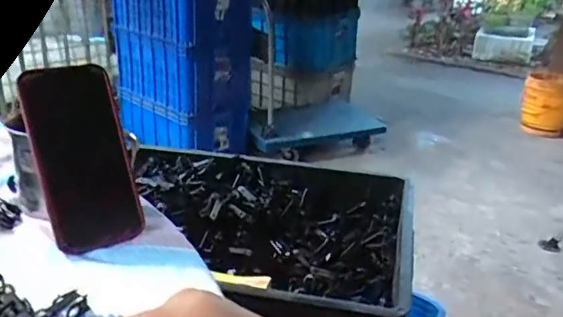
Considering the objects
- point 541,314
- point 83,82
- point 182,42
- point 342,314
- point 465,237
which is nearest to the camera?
point 83,82

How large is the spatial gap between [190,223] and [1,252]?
0.460m

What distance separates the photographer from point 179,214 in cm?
88.9

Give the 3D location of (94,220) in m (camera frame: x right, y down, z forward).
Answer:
(-0.164, 0.054, 0.441)

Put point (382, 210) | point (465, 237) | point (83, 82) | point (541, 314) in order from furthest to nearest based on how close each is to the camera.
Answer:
point (465, 237) > point (541, 314) > point (382, 210) > point (83, 82)

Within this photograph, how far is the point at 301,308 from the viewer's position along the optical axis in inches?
25.35

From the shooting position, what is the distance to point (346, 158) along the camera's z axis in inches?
109.95

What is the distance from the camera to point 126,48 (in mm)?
2640

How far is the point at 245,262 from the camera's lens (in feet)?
2.842

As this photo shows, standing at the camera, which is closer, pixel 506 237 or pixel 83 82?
pixel 83 82

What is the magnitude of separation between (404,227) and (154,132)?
197.3 cm

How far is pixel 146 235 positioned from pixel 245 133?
2.121 m

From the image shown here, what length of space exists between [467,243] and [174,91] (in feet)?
4.804

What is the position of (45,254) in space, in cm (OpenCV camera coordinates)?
(-20.2, 8.2, 43.1)

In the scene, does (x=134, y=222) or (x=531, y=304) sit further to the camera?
(x=531, y=304)

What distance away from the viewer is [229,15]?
2238 mm

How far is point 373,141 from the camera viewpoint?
2904 mm

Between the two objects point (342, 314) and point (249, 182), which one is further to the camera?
point (249, 182)

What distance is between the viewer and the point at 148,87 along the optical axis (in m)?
2.554

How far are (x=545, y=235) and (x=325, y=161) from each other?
43.77 inches

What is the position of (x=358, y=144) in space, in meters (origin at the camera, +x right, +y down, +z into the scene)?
(0.425, -0.075, 2.770)

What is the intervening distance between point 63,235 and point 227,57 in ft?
6.392

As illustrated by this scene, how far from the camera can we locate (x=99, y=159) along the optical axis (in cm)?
45.1
